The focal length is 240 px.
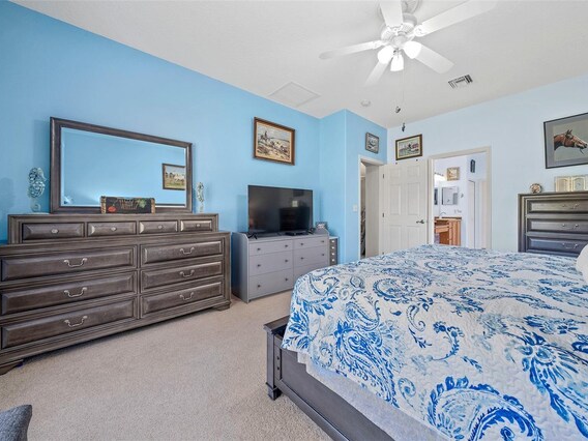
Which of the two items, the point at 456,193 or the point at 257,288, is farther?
the point at 456,193

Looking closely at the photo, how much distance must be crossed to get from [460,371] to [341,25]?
270cm

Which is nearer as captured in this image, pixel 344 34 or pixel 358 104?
pixel 344 34

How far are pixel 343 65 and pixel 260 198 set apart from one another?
1.92 m

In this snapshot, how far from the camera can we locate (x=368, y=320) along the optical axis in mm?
973

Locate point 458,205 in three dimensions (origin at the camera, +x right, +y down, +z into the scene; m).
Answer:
(4.31, -0.39, 6.01)

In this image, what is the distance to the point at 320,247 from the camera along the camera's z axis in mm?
3746

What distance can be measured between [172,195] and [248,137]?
4.49ft

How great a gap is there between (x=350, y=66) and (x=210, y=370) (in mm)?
3320

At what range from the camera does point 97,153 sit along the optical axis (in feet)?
8.11

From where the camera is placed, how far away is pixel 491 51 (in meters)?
2.45

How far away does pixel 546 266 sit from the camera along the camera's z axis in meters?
1.49

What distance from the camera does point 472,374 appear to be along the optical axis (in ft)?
2.24

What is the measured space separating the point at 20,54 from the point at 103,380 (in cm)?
273

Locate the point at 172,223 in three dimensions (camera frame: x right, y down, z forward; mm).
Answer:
(-1214, 27, 2507)

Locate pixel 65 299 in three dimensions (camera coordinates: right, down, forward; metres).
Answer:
(-1.77, 0.62, 1.98)

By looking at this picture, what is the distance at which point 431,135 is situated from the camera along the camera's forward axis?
14.1 feet

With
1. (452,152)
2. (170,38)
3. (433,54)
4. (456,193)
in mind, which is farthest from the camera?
(456,193)

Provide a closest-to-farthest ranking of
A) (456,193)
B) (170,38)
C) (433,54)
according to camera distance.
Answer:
(433,54) < (170,38) < (456,193)

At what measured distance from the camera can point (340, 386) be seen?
1.09m

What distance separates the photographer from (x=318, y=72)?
296cm

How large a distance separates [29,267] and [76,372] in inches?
32.3

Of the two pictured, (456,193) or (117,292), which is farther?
(456,193)
